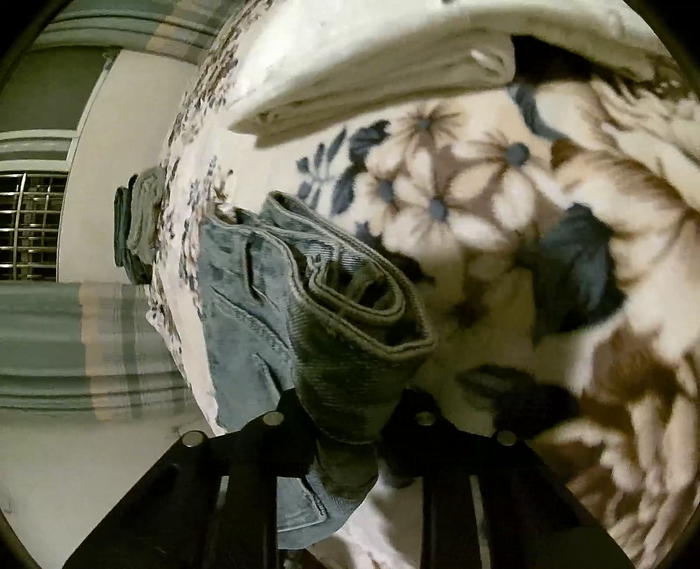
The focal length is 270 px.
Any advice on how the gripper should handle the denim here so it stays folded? Pinch through all the folded layers together and lift slowly, keeping it level so it doesn't unroll.
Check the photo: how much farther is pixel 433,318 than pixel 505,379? Depth difference is 0.023 metres.
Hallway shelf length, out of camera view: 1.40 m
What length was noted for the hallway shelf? The hallway shelf was noted as 1.40 m long.
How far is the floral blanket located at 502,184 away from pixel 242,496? Approximately 0.135 metres.
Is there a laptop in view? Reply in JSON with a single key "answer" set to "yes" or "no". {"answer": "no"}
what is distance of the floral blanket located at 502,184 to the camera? Maybe 0.089 metres.
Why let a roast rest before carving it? Resting helps the meat hold on to its juices, so less runs out when you carve.
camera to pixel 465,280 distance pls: Pixel 465,280 sits about 0.103 metres away.
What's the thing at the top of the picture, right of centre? It's a folded piece of white or cream fabric.
